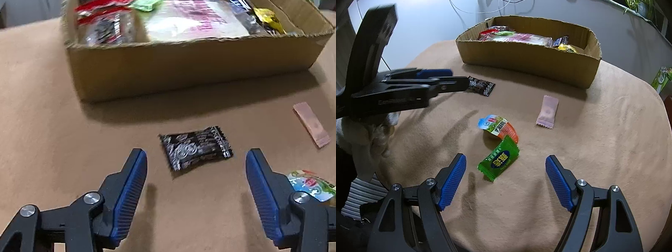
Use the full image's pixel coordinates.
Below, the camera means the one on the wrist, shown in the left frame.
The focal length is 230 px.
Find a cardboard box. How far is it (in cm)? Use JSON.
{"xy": [193, 67], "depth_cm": 17.0}
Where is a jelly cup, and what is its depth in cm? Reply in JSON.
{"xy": [317, 188], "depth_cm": 13.4}
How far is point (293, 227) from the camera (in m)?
0.066
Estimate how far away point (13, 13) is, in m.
0.508
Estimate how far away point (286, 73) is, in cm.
24.4
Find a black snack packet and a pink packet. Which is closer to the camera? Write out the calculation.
Black snack packet: at (195, 150), depth ≈ 15.5 cm
Pink packet: at (311, 124), depth ≈ 19.7 cm
Depths: 15.5 < 19.7
Answer: black snack packet
